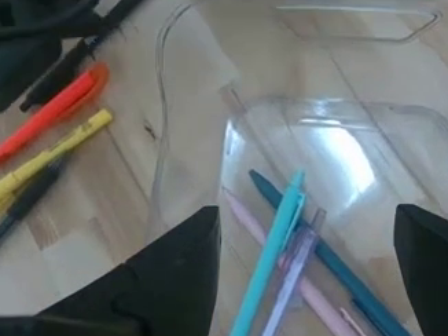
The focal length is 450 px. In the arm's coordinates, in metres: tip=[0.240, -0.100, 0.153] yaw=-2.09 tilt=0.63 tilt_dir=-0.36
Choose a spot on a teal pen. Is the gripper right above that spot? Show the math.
Teal pen: at (289, 210)
Where the gripper would land: (315, 246)
Gap right in the image ≈ -0.014 m
Gap up in the image ≈ 0.020 m
Image right, in the arm's axes = (cos(yaw), sin(yaw)) = (cos(-2.09), sin(-2.09)) = (-0.496, -0.868)
Image up, in the arm's axes = (-sin(yaw), cos(yaw)) = (0.868, -0.496)
Move = gap right × image right + gap up × image up = -0.014 × (-0.496, -0.868) + 0.020 × (0.868, -0.496) = (0.024, 0.002) m
Goal = tip + move = (0.240, -0.100) + (0.024, 0.002) = (0.264, -0.098) m
Length of the move = √(0.024² + 0.002²) = 0.024 m
Lined up (within 0.02 m)? 0.024 ≥ 0.02, so no
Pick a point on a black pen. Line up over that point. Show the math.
Black pen: at (48, 88)
Where the gripper would land: (315, 246)
Gap right in the image ≈ -0.185 m
Gap up in the image ≈ 0.110 m
Image right, in the arm's axes = (cos(yaw), sin(yaw)) = (cos(-2.09), sin(-2.09)) = (-0.496, -0.868)
Image up, in the arm's axes = (-sin(yaw), cos(yaw)) = (0.868, -0.496)
Move = gap right × image right + gap up × image up = -0.185 × (-0.496, -0.868) + 0.110 × (0.868, -0.496) = (0.187, 0.106) m
Goal = tip + move = (0.240, -0.100) + (0.187, 0.106) = (0.427, 0.006) m
Length of the move = √(0.187² + 0.106²) = 0.215 m
Lined up to begin with (within 0.02 m)? 0.215 ≥ 0.02, so no
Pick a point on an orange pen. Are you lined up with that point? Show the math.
Orange pen: at (81, 91)
Where the gripper would land: (315, 246)
Gap right in the image ≈ -0.158 m
Gap up in the image ≈ 0.105 m
Image right, in the arm's axes = (cos(yaw), sin(yaw)) = (cos(-2.09), sin(-2.09)) = (-0.496, -0.868)
Image up, in the arm's axes = (-sin(yaw), cos(yaw)) = (0.868, -0.496)
Move = gap right × image right + gap up × image up = -0.158 × (-0.496, -0.868) + 0.105 × (0.868, -0.496) = (0.170, 0.085) m
Goal = tip + move = (0.240, -0.100) + (0.170, 0.085) = (0.410, -0.015) m
Length of the move = √(0.170² + 0.085²) = 0.190 m
Lined up (within 0.02 m)? 0.190 ≥ 0.02, so no
